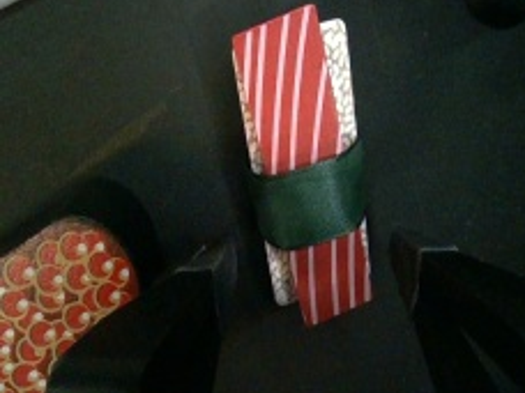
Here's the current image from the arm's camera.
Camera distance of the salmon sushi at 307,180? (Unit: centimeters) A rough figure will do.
11 cm.
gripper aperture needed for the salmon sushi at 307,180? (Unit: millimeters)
36 mm.
